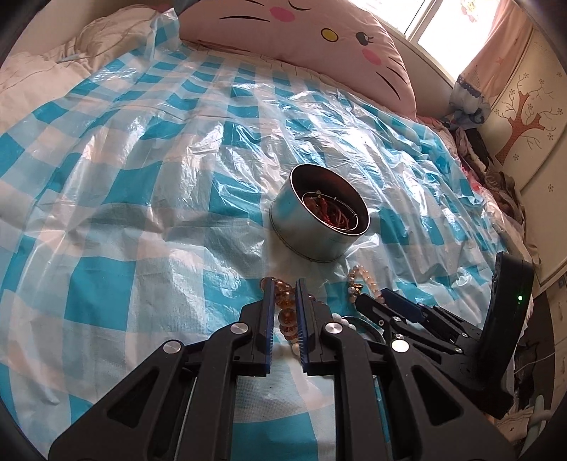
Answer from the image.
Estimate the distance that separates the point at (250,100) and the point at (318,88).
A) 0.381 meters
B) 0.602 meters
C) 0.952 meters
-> A) 0.381 meters
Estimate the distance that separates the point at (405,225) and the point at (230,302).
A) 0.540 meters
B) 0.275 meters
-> B) 0.275 meters
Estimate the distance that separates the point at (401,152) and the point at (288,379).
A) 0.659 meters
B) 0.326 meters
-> A) 0.659 meters
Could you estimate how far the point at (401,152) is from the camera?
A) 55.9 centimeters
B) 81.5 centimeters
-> A) 55.9 centimeters
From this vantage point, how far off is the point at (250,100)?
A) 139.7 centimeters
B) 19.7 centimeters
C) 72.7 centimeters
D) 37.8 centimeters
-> D) 37.8 centimeters
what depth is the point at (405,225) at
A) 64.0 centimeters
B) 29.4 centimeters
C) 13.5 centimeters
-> B) 29.4 centimeters
